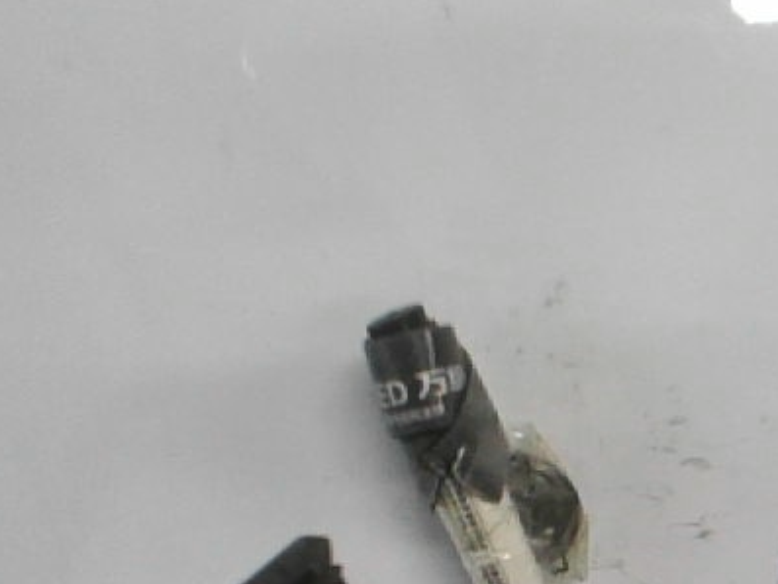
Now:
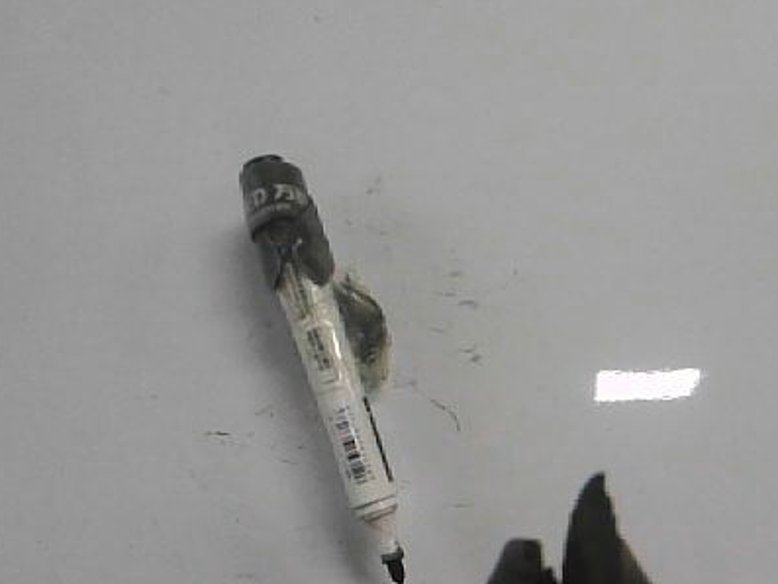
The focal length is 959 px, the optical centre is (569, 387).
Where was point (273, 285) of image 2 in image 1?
[427, 501]
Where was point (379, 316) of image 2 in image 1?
[573, 499]
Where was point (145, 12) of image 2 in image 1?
[183, 34]
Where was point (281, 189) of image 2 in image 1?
[427, 380]
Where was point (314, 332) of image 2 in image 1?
[491, 567]
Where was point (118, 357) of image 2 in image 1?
[234, 532]
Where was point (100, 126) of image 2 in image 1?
[152, 222]
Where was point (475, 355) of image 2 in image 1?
[705, 530]
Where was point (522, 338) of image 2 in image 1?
[773, 508]
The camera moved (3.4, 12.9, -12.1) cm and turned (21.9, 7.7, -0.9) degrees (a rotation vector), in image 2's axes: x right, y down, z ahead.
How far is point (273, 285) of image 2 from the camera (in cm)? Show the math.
Same point in image 1: (427, 501)
Lens distortion: small
With the camera's turn undone = (427, 501) rotated by (-21.9, -7.7, 0.9) degrees = (256, 919)
Shift in y = 919 − 285 = 634 px
Pixels from centre = 919 − 387 = 532 px
Depth = (focal length × move down − pixels from centre × move ahead) ÷ shift = (959 × 12.9 − 532 × (-12.1)) ÷ 634 = (12371.1 − (-6437.2)) ÷ 634 = 18808.3 ÷ 634 = 29.7 cm
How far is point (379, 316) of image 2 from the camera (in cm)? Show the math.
Same point in image 1: (573, 499)
Lens distortion: small
With the camera's turn undone = (573, 499) rotated by (-21.9, -7.7, 0.9) degrees = (428, 912)
Shift in y = 912 − 316 = 596 px
Pixels from centre = 912 − 387 = 525 px
Depth = (focal length × move down − pixels from centre × move ahead) ÷ shift = (959 × 12.9 − 525 × (-12.1)) ÷ 596 = (12371.1 − (-6352.5)) ÷ 596 = 18723.6 ÷ 596 = 31.4 cm
